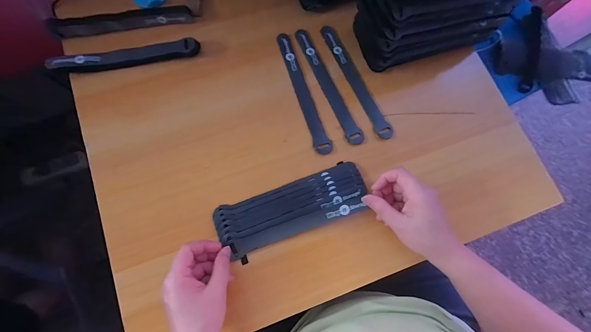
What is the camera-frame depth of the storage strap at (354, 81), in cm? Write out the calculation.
Opposite edges: (323, 26), (389, 139)
Physical span across the view: about 19.5 cm
Span in pixels = sqrt((389 - 323)^2 + (139 - 26)^2) = 131 px
Focal length: about 260 px
Depth = focal length * physical span / span in pixels = 260 * 19.5 / 131 = 38.7 cm
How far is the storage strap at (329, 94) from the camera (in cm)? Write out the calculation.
Opposite edges: (297, 31), (359, 144)
Physical span across the view: about 19.5 cm
Span in pixels = sqrt((359 - 297)^2 + (144 - 31)^2) = 129 px
Depth = focal length * physical span / span in pixels = 260 * 19.5 / 129 = 39.3 cm
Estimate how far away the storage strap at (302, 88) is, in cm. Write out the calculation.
Opposite edges: (278, 35), (326, 154)
Physical span across the view: about 19.1 cm
Span in pixels = sqrt((326 - 278)^2 + (154 - 35)^2) = 128 px
Depth = focal length * physical span / span in pixels = 260 * 19.1 / 128 = 38.8 cm
